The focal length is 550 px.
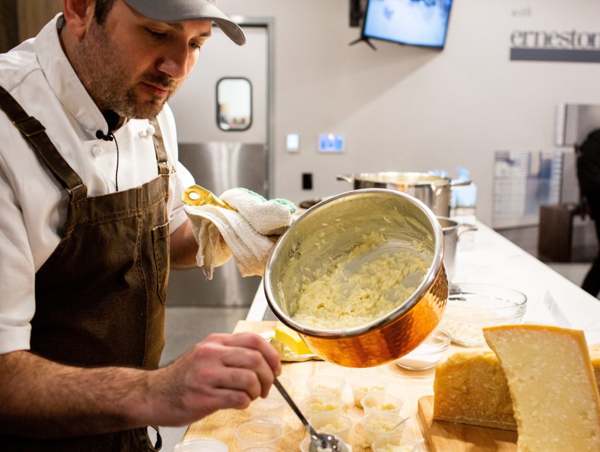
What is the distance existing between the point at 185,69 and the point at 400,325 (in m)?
0.76

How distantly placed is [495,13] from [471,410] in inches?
162

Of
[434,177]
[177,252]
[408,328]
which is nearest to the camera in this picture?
[408,328]

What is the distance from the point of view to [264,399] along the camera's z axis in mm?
1302

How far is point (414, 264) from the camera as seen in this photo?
1.25 meters

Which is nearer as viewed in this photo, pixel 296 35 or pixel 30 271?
pixel 30 271

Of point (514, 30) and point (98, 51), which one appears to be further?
point (514, 30)

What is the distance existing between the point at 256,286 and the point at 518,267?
9.15 feet

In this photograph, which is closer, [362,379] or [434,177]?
[362,379]

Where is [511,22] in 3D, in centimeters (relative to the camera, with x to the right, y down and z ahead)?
(174, -167, 455)

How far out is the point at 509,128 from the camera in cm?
469

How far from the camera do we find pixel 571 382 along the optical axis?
1.05 m

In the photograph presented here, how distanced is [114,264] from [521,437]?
0.94 m

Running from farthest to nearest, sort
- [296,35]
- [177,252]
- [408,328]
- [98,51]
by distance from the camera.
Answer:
[296,35] → [177,252] → [98,51] → [408,328]

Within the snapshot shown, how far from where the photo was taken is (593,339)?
65.0 inches

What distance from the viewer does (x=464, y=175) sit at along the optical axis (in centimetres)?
384

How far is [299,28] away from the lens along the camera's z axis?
454cm

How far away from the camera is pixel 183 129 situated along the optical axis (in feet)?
15.5

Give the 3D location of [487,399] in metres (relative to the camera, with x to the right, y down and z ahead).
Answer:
(0.42, 0.39, 1.23)

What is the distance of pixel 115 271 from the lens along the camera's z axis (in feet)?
4.32

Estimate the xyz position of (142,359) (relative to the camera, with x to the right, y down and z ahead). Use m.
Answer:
(-0.42, 0.35, 1.46)

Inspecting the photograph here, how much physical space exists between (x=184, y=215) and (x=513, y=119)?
3733 millimetres

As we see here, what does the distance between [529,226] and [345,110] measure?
1911mm
